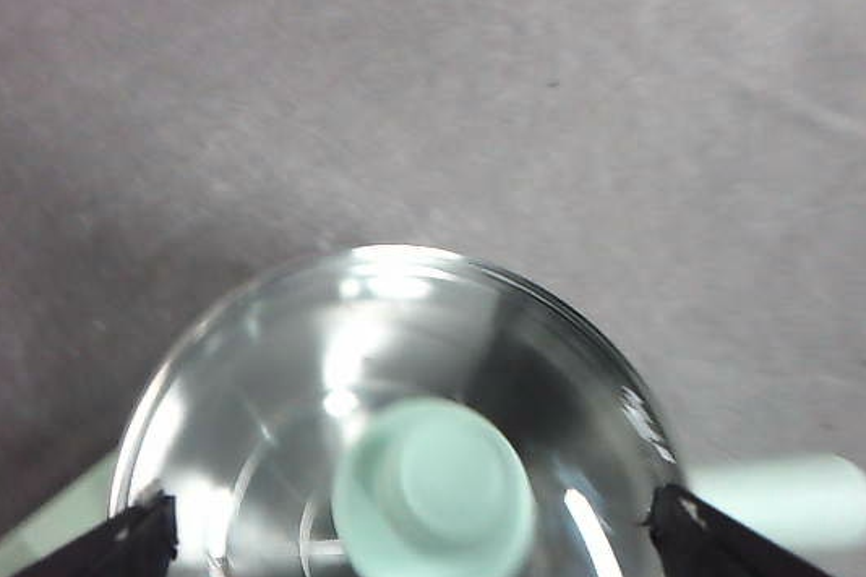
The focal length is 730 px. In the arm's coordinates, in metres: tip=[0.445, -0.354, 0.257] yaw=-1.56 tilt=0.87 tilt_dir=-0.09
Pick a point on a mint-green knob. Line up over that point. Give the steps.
Mint-green knob: pixel (430, 495)
Spot straight below the gripper: (393, 575)
Gap right in the image ≈ 0.007 m
Gap up in the image ≈ 0.014 m
Image right, in the arm's axes = (cos(yaw), sin(yaw)) = (cos(-1.56), sin(-1.56)) = (0.011, -1.000)
Image up, in the arm's axes = (-sin(yaw), cos(yaw)) = (1.000, 0.011)
Move = gap right × image right + gap up × image up = 0.007 × (0.011, -1.000) + 0.014 × (1.000, 0.011) = (0.014, -0.007) m
Goal = tip + move = (0.445, -0.354) + (0.014, -0.007) = (0.459, -0.361) m
Distance to move = √(0.014² + (-0.007)²) = 0.016 m
Lined up before the move (within 0.02 m)? 0.016 < 0.02, so yes
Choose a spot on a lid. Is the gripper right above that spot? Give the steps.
Lid: pixel (412, 459)
Spot straight below the gripper: (393, 575)
Gap right in the image ≈ 0.002 m
Gap up in the image ≈ 0.021 m
Image right, in the arm's axes = (cos(yaw), sin(yaw)) = (cos(-1.56), sin(-1.56)) = (0.011, -1.000)
Image up, in the arm's axes = (-sin(yaw), cos(yaw)) = (1.000, 0.011)
Move = gap right × image right + gap up × image up = 0.002 × (0.011, -1.000) + 0.021 × (1.000, 0.011) = (0.021, -0.002) m
Goal = tip + move = (0.445, -0.354) + (0.021, -0.002) = (0.466, -0.356) m
Distance to move = √(0.021² + (-0.002)²) = 0.021 m
Lined up (within 0.02 m)? 0.021 ≥ 0.02, so no
